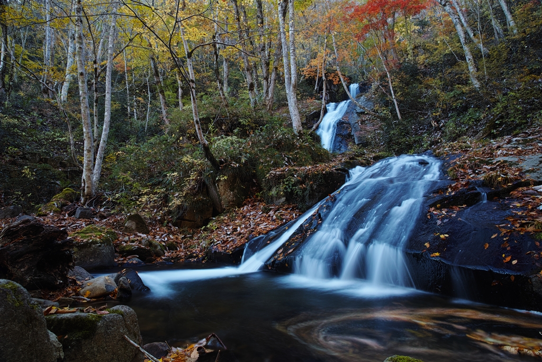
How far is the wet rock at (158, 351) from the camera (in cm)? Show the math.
Opposite edges: (144, 349), (170, 349)
Physical size: about 25.4 cm
Size in the image = 170 - 144 = 26 px
Focal length: about 290 px
Depth = focal length * physical size / size in the image = 290 * 25.4 / 26 = 283.3 cm
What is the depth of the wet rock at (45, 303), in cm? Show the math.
Opposite edges: (31, 299), (59, 304)
Physical size: about 34.6 cm
Size in the image = sqrt((59 - 31)^2 + (304 - 299)^2) = 28 px
Depth = focal length * physical size / size in the image = 290 * 34.6 / 28 = 358.4 cm
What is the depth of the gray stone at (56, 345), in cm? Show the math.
Opposite edges: (49, 330), (59, 361)
Physical size: about 23.4 cm
Size in the image = sqrt((59 - 49)^2 + (361 - 330)^2) = 33 px
Depth = focal length * physical size / size in the image = 290 * 23.4 / 33 = 205.6 cm
